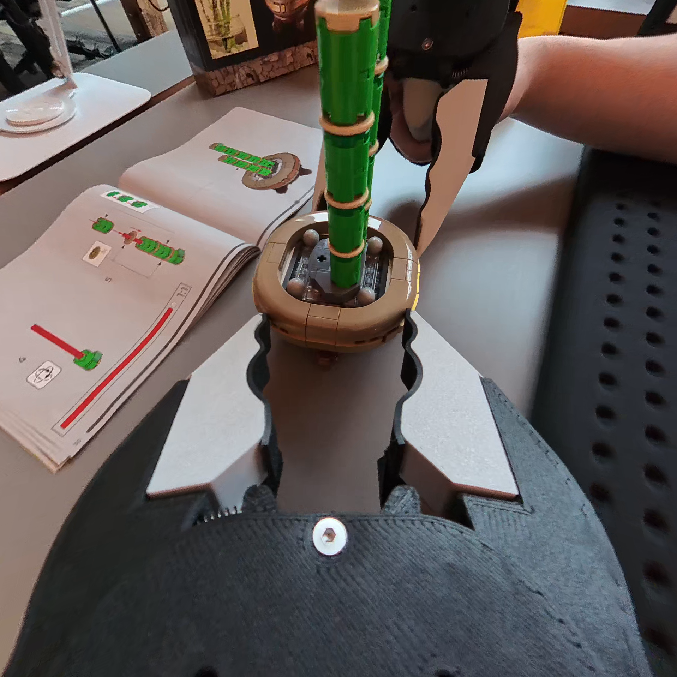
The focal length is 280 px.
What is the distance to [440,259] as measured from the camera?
23.6cm

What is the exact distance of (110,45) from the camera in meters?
2.193

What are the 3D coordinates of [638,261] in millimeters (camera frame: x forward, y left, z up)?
(205, -215, 56)

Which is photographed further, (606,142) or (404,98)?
(606,142)

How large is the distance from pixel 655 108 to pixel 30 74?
3.296m

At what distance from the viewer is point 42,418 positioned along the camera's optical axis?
174 mm

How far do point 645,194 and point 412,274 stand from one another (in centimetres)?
24.8

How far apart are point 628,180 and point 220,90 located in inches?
18.40

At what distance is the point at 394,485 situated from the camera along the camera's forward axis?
6.11 inches

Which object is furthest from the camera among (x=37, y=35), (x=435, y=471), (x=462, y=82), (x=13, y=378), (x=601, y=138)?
(x=37, y=35)

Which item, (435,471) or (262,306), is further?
(262,306)

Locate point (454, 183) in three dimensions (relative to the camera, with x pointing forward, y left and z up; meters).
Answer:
(0.173, -0.070, 0.095)

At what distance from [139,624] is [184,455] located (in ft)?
0.103

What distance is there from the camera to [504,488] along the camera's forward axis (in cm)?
6.1

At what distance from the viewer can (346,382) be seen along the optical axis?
0.185 metres

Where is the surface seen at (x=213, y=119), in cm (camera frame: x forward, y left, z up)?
(34.7, 15.4, 26.8)

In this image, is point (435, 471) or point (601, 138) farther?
point (601, 138)

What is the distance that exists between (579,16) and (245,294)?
757 mm

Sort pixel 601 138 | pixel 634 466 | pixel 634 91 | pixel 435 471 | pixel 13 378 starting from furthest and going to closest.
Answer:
1. pixel 601 138
2. pixel 634 91
3. pixel 13 378
4. pixel 634 466
5. pixel 435 471

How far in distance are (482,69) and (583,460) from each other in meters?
0.219

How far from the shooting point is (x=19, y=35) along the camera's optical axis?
1.186m

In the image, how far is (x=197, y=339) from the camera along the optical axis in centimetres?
20.1

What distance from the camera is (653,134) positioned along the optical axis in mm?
230
